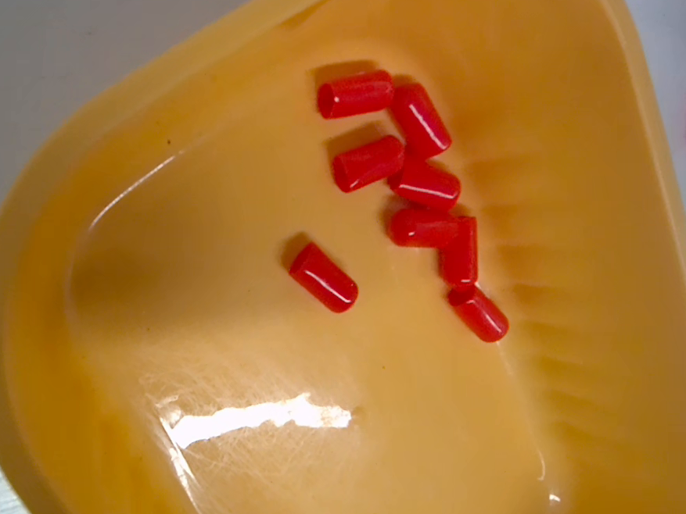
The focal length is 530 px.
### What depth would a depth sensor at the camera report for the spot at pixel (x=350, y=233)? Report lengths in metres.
0.18 metres

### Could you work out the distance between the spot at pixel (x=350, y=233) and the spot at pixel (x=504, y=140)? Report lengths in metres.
0.05 metres

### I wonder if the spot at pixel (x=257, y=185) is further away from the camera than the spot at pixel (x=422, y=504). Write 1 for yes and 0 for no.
0

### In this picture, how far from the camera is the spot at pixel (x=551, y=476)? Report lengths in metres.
0.24 metres

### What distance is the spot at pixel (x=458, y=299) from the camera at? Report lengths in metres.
0.20 metres

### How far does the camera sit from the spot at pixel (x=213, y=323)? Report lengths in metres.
0.16 metres

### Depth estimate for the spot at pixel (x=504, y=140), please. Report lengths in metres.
0.18 metres

